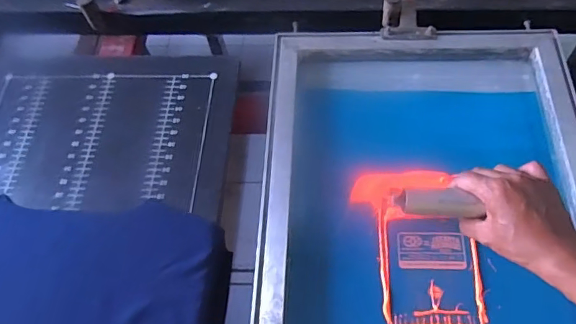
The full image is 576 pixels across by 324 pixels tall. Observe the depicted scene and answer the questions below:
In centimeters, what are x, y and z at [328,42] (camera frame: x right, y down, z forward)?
(6.2, -17.7, 70.0)

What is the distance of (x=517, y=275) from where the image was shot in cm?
51.0

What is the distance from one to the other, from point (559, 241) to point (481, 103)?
0.318 metres

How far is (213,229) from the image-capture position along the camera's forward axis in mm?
608

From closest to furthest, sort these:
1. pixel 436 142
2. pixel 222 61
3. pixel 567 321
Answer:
1. pixel 567 321
2. pixel 436 142
3. pixel 222 61

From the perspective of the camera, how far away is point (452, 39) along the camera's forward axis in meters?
0.669

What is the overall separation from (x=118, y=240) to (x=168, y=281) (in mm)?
90

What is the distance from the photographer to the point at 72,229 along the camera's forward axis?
62.4cm

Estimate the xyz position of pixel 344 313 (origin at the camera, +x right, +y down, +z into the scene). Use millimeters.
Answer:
(66, 174, 521)

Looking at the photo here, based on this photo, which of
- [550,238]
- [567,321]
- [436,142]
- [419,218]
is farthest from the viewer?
[436,142]

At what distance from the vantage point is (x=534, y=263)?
387mm

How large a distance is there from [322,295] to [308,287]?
18 millimetres

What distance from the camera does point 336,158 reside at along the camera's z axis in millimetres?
624

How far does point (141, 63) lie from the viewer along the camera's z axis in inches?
29.07

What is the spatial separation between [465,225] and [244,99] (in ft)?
1.196

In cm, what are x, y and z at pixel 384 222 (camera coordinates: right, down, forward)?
(12.1, 7.6, 56.8)

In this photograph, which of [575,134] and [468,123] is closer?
[575,134]

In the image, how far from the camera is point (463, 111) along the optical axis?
0.654 meters

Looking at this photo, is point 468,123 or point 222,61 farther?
point 222,61

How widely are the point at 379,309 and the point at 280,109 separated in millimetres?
297

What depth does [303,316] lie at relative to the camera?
1.709 feet

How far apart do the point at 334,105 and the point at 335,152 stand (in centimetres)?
7.6
